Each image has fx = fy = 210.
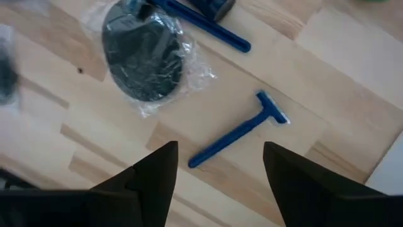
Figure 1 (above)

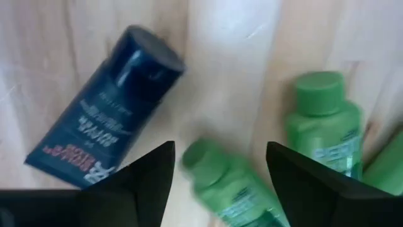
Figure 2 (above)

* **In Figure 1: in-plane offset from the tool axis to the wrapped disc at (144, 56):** 6.8cm left and 3.8cm up
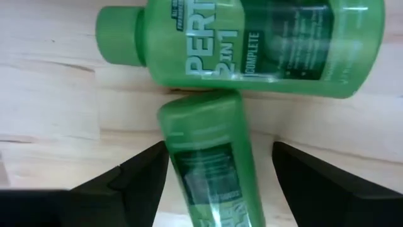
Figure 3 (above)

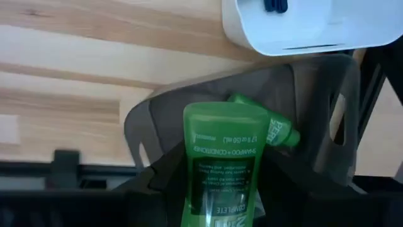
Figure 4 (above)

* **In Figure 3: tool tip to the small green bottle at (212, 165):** 2.2cm
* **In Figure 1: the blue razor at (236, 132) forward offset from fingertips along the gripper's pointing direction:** 9.7cm
